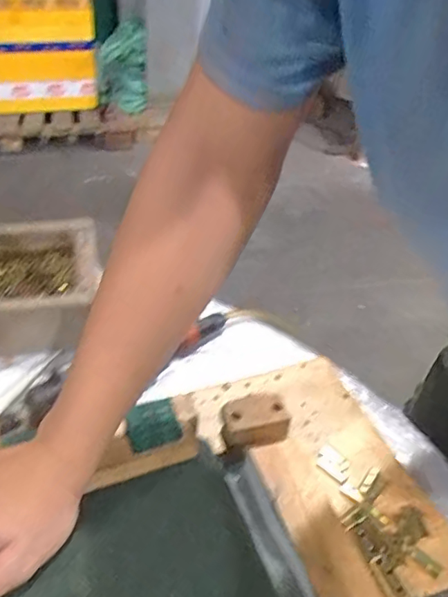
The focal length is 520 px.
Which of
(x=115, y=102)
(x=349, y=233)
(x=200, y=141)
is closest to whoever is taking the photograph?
(x=200, y=141)

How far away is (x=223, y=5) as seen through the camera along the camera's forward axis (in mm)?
288

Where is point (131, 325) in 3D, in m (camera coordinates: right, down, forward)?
(-0.064, 0.018, 0.356)

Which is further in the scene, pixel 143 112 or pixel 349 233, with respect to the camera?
pixel 143 112

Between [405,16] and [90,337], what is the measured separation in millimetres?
265

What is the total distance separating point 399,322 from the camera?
180.9 cm

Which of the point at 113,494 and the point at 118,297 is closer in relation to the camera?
the point at 118,297

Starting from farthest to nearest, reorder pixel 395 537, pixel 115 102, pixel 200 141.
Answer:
pixel 115 102, pixel 395 537, pixel 200 141

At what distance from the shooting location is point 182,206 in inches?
13.56

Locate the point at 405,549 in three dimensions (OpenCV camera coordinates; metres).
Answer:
(0.152, 0.211, 0.445)

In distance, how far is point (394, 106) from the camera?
0.266m

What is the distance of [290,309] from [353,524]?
1362 millimetres

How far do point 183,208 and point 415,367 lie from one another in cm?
156.3

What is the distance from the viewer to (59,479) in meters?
0.362

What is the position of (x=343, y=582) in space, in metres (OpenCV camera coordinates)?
(0.089, 0.211, 0.390)

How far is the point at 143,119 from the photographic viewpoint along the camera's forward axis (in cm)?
273.1

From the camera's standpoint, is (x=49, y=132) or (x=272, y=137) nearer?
(x=272, y=137)

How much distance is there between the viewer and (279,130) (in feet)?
1.135

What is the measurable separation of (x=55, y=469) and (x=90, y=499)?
56 millimetres

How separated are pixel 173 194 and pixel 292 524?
270 mm

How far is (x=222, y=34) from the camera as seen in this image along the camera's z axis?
291mm

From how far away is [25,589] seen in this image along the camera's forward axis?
34.4cm

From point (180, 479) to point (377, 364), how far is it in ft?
4.775
